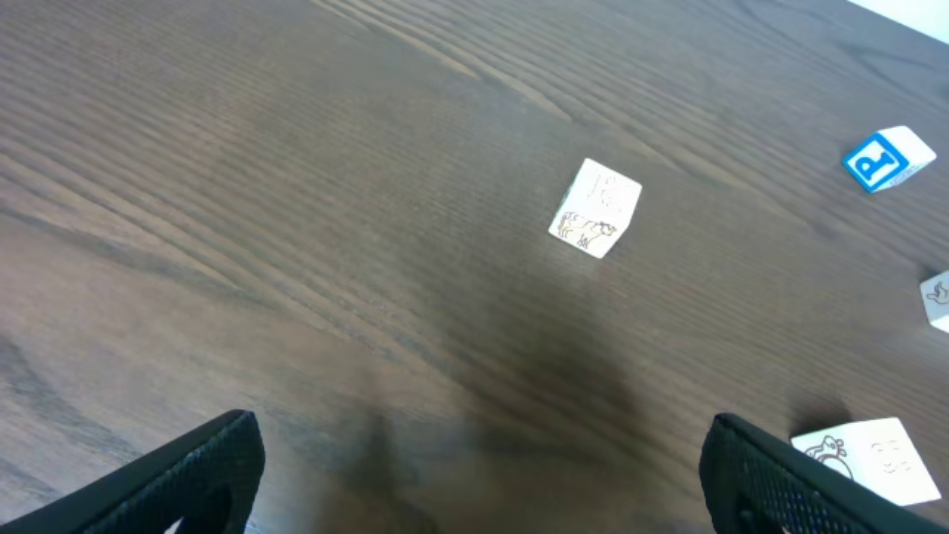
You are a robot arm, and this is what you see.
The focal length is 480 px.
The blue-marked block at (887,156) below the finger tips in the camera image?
No

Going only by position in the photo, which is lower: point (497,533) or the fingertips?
Point (497,533)

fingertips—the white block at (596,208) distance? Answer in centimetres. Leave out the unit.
14.7

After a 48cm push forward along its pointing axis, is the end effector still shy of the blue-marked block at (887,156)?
No

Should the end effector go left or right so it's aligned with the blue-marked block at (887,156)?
right

